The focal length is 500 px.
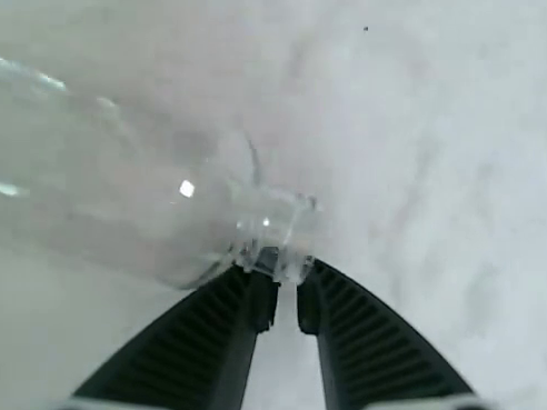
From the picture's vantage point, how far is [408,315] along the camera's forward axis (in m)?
0.133

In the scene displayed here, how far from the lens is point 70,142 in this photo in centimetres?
12.9

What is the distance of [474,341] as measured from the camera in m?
0.133

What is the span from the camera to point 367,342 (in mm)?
98

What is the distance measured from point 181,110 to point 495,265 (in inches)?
3.58

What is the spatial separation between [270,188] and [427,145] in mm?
42

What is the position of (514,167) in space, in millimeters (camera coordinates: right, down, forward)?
(62, -10, 126)

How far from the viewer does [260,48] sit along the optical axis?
4.92 inches

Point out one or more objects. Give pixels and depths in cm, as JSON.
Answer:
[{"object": "bottle", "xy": [87, 186], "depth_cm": 13.1}]

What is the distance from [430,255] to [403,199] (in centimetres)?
1.7

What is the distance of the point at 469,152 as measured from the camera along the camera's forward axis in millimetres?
126

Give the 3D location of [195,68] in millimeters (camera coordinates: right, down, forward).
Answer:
(-20, -34, 127)

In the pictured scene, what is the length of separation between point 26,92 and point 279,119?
63mm

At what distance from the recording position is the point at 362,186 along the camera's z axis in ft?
0.422

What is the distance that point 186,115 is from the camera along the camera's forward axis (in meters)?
0.128
